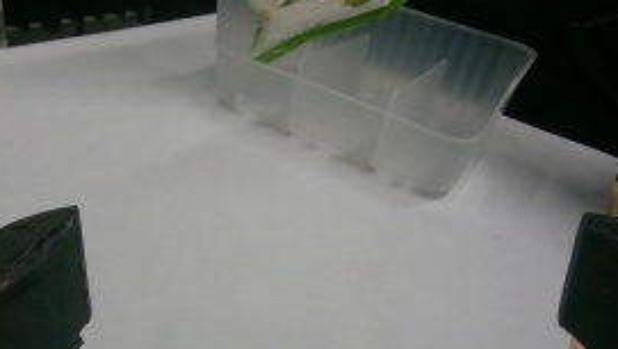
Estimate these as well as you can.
Operator: Please estimate how far pixel (372,147) lies from pixel (144,83).
A) 0.108 m B) 0.214 m
Robot: B
Operator: Please estimate how far pixel (345,293) lies from pixel (33,30).
A) 5.115 m B) 1.238 m C) 2.517 m D) 0.609 m
Robot: C
Operator: Please estimate how far pixel (393,334) lies from pixel (429,263).
A) 0.148 m B) 0.069 m
Robot: B
Operator: How far from the camera would you say pixel (33,30) is?
A) 1.271 m B) 2.283 m
Robot: B
Operator: Which is nearer to the camera, would you say: pixel (429,263) or pixel (144,83)?
A) pixel (429,263) B) pixel (144,83)
Robot: A
Operator: Which of pixel (452,295) and pixel (372,147) is at the front, depth-wise?
A) pixel (372,147) B) pixel (452,295)
Robot: B
